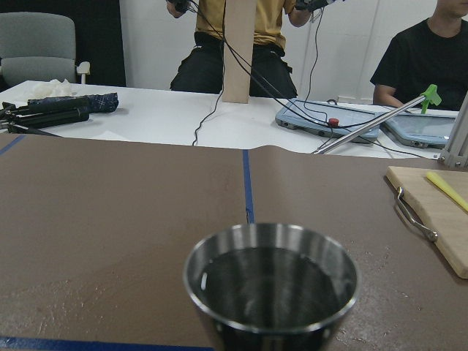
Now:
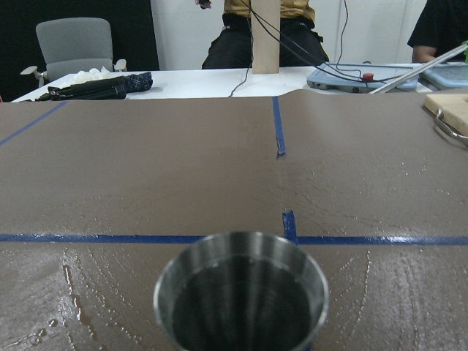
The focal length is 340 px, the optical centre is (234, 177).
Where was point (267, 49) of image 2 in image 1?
[238, 78]
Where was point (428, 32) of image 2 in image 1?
[390, 73]
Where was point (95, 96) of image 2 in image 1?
[55, 116]
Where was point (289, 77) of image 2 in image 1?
[258, 110]
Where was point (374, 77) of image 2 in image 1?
[339, 123]
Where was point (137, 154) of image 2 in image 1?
[100, 221]
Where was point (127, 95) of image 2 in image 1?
[90, 116]
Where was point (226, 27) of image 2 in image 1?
[197, 46]
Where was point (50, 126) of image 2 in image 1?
[4, 171]
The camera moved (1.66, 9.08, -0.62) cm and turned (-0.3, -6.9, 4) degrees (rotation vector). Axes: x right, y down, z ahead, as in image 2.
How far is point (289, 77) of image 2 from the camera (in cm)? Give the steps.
Match in image 1: (258, 110)
Lens distortion: small
Without the rotation = (258, 110) rotated by (0.3, 6.9, -4) degrees = (295, 104)
Disparity in y = 104 - 77 = 27 px
Pixels from centre = 104 - 177 = -73 px
Depth = (focal length * move down - pixels from centre * move ahead) / disparity = (340 * 9.08 - (-73) * (-0.62)) / 27 = (3087.2 - 45.26) / 27 = 3041.94 / 27 = 112.7 cm
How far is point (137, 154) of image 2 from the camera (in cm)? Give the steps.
Match in image 1: (100, 221)
Lens distortion: small
Without the rotation = (100, 221) rotated by (0.3, 6.9, -4) degrees = (149, 225)
Disparity in y = 225 - 154 = 71 px
Pixels from centre = 225 - 177 = 48 px
Depth = (focal length * move down - pixels from centre * move ahead) / disparity = (340 * 9.08 - 48 * (-0.62)) / 71 = (3087.2 - (-29.76)) / 71 = 3116.96 / 71 = 43.9 cm
